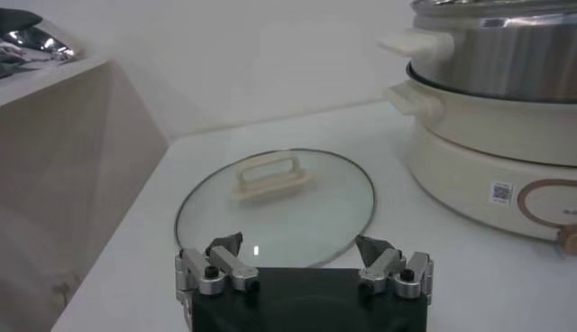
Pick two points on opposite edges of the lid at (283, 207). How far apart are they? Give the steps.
Actual span ≈ 28.0 cm
Edges: (180, 207), (374, 207)
Apparent span = 374 - 180 = 194 px
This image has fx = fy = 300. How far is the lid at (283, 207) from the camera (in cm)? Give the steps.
Depth = focal length · actual span / apparent span = 300 · 28.0 / 194 = 43.3 cm
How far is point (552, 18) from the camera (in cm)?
20.4
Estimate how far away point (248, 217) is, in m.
0.40
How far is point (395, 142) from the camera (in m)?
0.51
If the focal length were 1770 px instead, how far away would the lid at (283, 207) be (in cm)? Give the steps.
Depth = focal length · actual span / apparent span = 1770 · 28.0 / 194 = 255.5 cm
